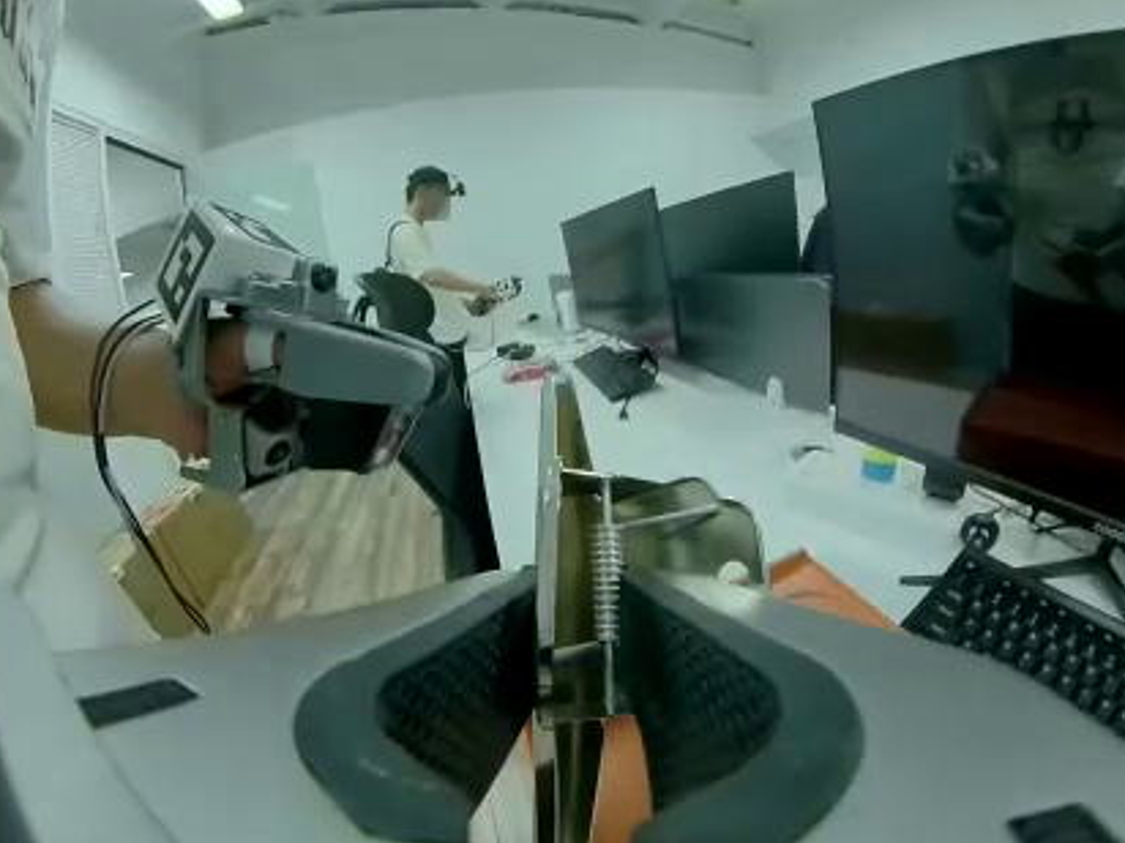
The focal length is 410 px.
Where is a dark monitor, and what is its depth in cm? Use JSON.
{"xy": [615, 252], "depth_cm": 107.4}
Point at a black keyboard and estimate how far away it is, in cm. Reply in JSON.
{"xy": [621, 377], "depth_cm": 107.0}
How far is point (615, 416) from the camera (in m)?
0.89
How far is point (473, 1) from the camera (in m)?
2.75
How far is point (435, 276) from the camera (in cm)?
174.9
